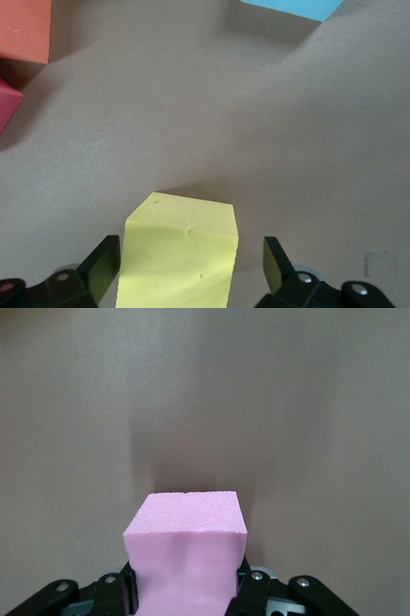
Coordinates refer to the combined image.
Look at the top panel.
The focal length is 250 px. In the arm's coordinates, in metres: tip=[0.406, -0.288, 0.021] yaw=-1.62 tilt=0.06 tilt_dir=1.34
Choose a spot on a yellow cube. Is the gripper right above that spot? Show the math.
Yellow cube: pixel (179, 254)
Where the gripper would land: (191, 250)
Offset right in the picture ≈ -0.002 m
Offset up in the picture ≈ 0.013 m
Picture right, in the arm's axes = (cos(yaw), sin(yaw)) = (cos(-1.62), sin(-1.62)) = (-0.049, -0.999)
Picture up, in the arm's axes = (-sin(yaw), cos(yaw)) = (0.999, -0.049)
Move = offset right · picture right + offset up · picture up = -0.002 · (-0.049, -0.999) + 0.013 · (0.999, -0.049) = (0.013, 0.001) m
New position = tip + move = (0.406, -0.288) + (0.013, 0.001) = (0.419, -0.287) m
Length of the move = √(0.013² + 0.001²) = 0.013 m
Lined up (within 0.02 m)? 0.013 < 0.02, so yes
